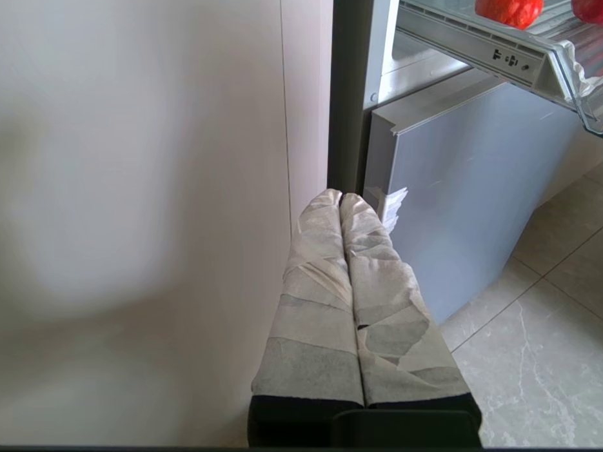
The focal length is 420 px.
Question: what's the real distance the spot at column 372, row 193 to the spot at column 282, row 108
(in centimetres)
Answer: around 19.2 centimetres

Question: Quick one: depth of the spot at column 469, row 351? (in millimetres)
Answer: around 1178 millimetres

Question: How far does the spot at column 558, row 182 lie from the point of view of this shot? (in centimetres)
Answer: around 141.2 centimetres

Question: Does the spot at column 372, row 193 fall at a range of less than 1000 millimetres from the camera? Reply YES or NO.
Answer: YES

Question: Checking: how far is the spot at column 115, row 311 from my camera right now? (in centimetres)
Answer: around 51.0 centimetres

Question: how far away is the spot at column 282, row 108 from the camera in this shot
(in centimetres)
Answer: around 48.7 centimetres

